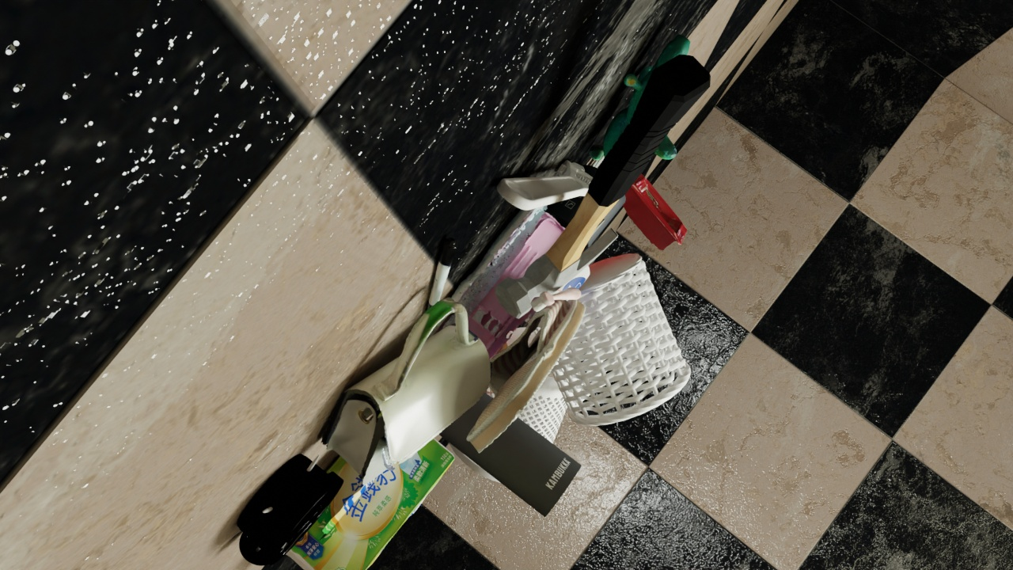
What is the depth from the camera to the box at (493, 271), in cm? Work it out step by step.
Edge pixels: (560, 223), (470, 332)
True size parallel to the image plane ≈ 15.4 cm
Size in the image = √((560 - 470)² + (332 - 223)²) = 141 px
Focal length ≈ 730 px
Distance from the camera = focal length · true size / size in the image = 730 · 15.4 / 141 = 79.7 cm
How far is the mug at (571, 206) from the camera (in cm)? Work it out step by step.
Edge pixels: (551, 174), (608, 227)
True size parallel to the image plane ≈ 9.7 cm
Size in the image = √((608 - 551)² + (227 - 174)²) = 78 px
Distance from the camera = focal length · true size / size in the image = 730 · 9.7 / 78 = 90.8 cm
